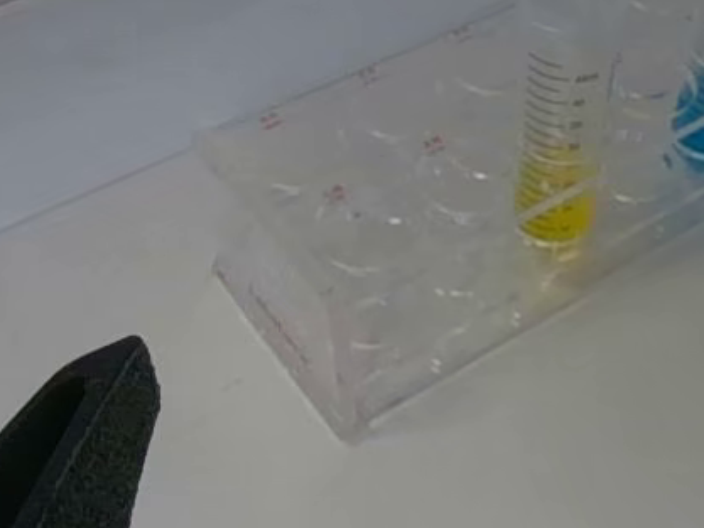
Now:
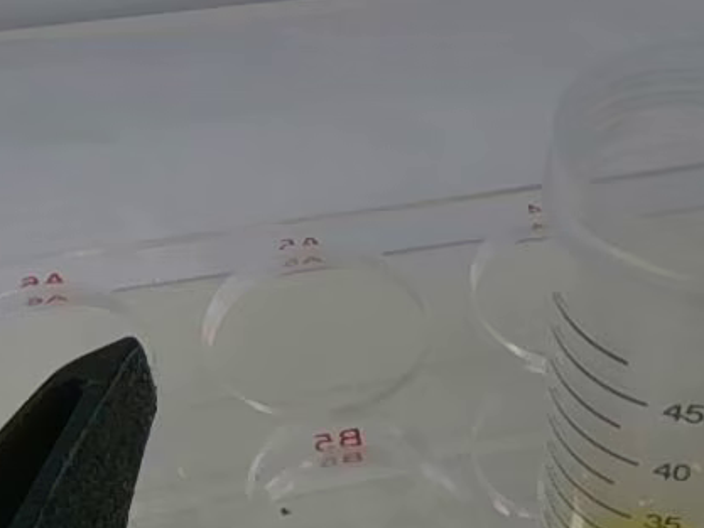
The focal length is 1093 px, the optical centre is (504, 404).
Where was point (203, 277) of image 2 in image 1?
[235, 124]
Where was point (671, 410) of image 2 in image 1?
[577, 78]
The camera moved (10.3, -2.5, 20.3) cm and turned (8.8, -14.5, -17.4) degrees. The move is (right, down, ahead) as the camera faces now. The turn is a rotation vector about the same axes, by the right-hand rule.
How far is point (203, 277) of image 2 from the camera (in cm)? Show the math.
Same point in image 1: (235, 124)
Lens distortion: small
With the camera's turn undone = (235, 124) rotated by (-8.8, 14.5, 17.4) degrees = (583, 277)
Parallax in x = 583 - 203 = 380 px
Pixels from centre = 583 - 504 = 79 px
Depth = (focal length * move right - pixels from centre * move ahead) / parallax = (1093 * 10.3 - 79 * 20.3) / 380 = (11257.9 - 1603.7) / 380 = 9654.2 / 380 = 25.4 cm
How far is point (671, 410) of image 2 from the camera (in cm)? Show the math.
Same point in image 1: (577, 78)
Lens distortion: small
With the camera's turn undone = (577, 78) rotated by (-8.8, 14.5, 17.4) degrees = (929, 319)
Parallax in x = 929 - 671 = 258 px
Pixels from centre = 929 - 504 = 425 px
Depth = (focal length * move right - pixels from centre * move ahead) / parallax = (1093 * 10.3 - 425 * 20.3) / 258 = (11257.9 - 8627.5) / 258 = 2630.4 / 258 = 10.2 cm
